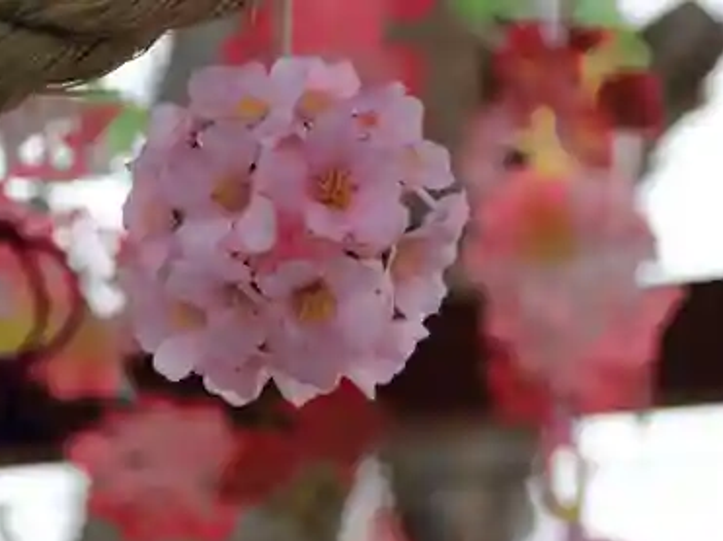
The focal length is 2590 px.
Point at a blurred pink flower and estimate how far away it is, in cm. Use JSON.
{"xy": [560, 267], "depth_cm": 100.9}
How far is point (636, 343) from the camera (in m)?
1.012
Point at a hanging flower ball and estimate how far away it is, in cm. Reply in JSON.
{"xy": [287, 230], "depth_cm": 78.1}
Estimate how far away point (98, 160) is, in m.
0.993
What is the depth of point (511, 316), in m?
1.008
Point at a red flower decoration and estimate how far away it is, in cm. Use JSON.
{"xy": [601, 372], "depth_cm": 101.1}
